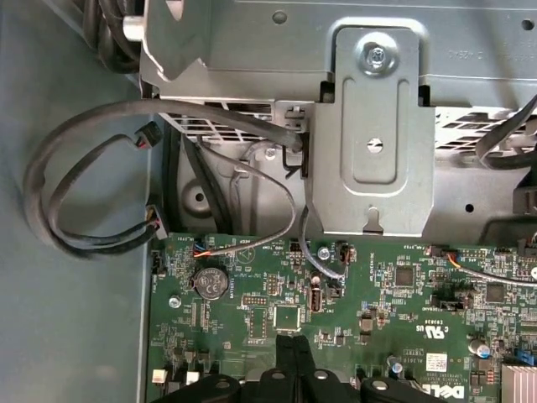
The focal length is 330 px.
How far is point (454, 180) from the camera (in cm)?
22.6
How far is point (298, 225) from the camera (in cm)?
22.4
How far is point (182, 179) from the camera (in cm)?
23.3
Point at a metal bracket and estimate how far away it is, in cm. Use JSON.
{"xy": [372, 151], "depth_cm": 13.1}
